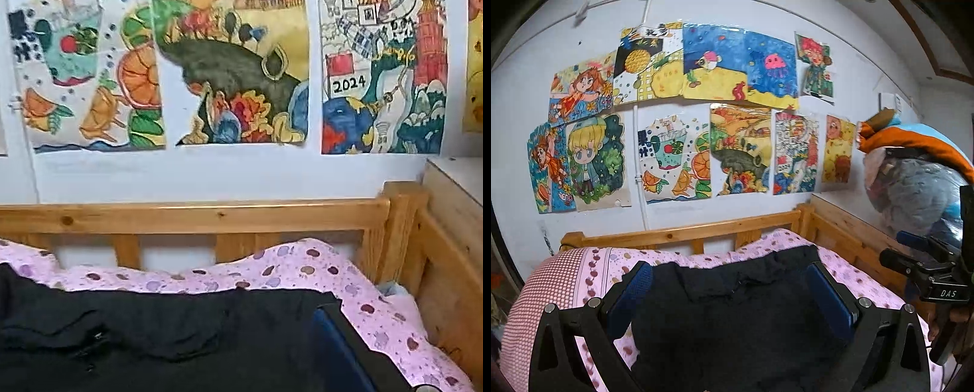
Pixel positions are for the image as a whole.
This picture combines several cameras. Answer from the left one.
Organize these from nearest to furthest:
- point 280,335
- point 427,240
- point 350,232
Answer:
1. point 280,335
2. point 427,240
3. point 350,232

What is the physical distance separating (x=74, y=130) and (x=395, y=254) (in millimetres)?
627

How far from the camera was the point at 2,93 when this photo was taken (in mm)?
663

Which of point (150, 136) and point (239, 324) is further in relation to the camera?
point (150, 136)

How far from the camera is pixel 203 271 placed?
593 mm

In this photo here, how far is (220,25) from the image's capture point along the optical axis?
641 mm

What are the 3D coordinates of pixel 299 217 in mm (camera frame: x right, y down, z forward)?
(101, 36, 708)

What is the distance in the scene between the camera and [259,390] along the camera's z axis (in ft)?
1.08

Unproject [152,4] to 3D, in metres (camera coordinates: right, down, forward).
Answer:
(-0.133, -0.318, 0.621)

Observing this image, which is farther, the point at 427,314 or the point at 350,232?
the point at 350,232

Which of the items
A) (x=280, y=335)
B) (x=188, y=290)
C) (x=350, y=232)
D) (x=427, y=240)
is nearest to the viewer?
(x=280, y=335)

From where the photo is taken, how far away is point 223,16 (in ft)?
2.09

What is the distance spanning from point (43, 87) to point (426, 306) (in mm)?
789

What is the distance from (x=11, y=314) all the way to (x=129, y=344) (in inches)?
5.98

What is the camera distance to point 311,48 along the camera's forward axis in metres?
0.66

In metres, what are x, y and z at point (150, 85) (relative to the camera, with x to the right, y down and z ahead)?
(-0.151, -0.189, 0.677)

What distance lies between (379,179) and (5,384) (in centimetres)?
68.8

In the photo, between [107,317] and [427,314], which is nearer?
[107,317]

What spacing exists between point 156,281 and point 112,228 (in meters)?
0.22

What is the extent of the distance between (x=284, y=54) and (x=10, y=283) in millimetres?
544

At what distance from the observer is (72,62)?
65.2cm

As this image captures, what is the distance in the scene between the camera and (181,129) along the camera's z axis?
71.1cm

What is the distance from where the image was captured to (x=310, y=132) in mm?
722
